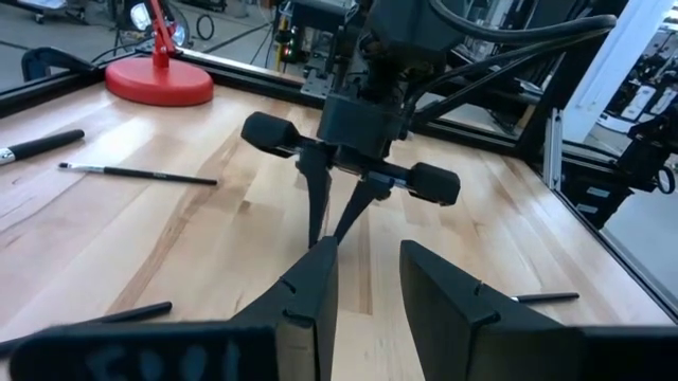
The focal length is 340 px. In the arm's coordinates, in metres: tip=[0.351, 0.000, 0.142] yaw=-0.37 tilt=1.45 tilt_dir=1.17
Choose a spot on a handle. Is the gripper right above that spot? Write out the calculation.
Handle: at (34, 147)
Going straight down, the gripper lands: below the image
Offset right in the image: about -0.284 m
Offset up in the image: about 0.214 m
Image right, in the arm's axes = (cos(yaw), sin(yaw)) = (cos(-0.37), sin(-0.37)) = (0.932, -0.362)
Image up, in the arm's axes = (-sin(yaw), cos(yaw)) = (0.362, 0.932)
Move = offset right * image right + offset up * image up = -0.284 * (0.932, -0.362) + 0.214 * (0.362, 0.932) = (-0.187, 0.302) m
Goal = tip + move = (0.351, 0.000) + (-0.187, 0.302) = (0.164, 0.302) m
Distance to move = sqrt((-0.187)^2 + 0.302^2) = 0.355 m
Lined up (within 0.02 m)? 0.355 >= 0.02, so no
